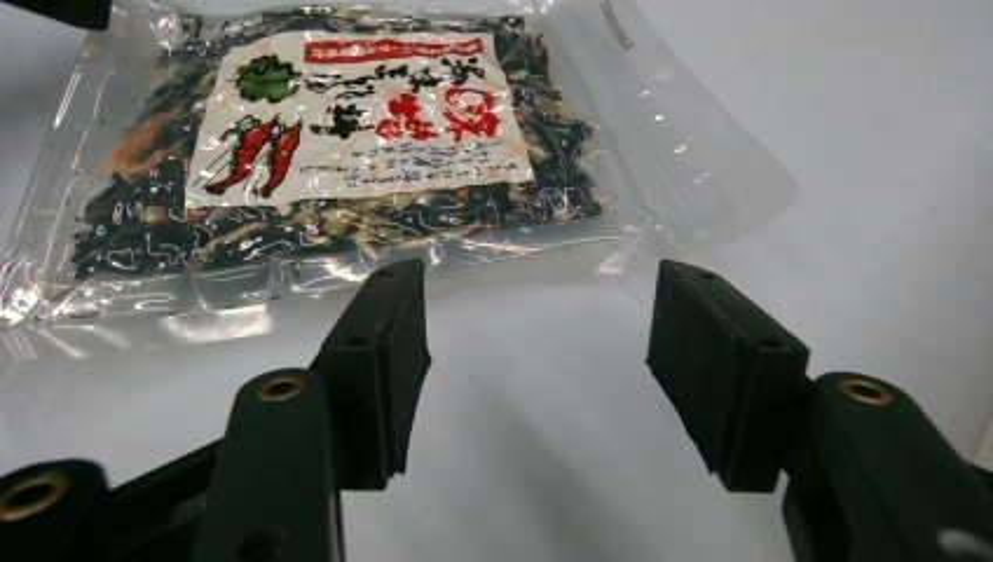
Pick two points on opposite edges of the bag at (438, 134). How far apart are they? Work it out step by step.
True span ≈ 29.8 cm
Endpoints: (38, 167), (719, 112)
Span in the image = √((719 - 38)² + (167 - 112)²) = 683 px
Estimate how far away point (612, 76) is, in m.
0.240
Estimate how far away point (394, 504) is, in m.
0.136
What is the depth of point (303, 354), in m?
0.164
